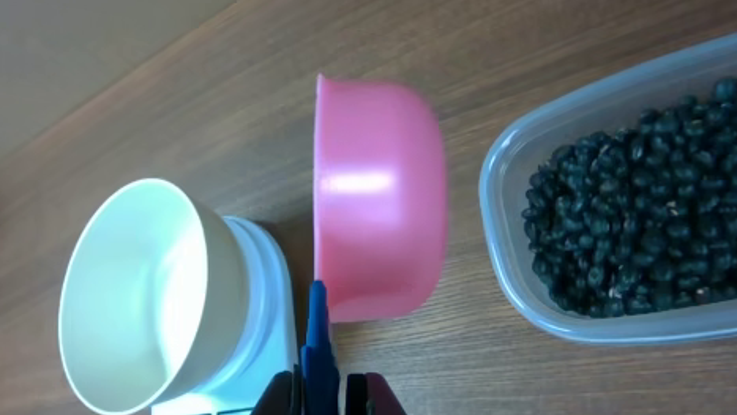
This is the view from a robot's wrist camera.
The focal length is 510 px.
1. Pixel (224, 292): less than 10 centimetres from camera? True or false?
False
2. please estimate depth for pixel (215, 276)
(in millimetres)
Approximately 322 millimetres
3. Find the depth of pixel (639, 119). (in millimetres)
Approximately 263 millimetres
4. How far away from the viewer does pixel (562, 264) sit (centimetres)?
Approximately 26.9 centimetres
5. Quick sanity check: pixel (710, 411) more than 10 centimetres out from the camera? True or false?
True
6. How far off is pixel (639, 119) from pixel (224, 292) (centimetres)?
Approximately 25.9 centimetres
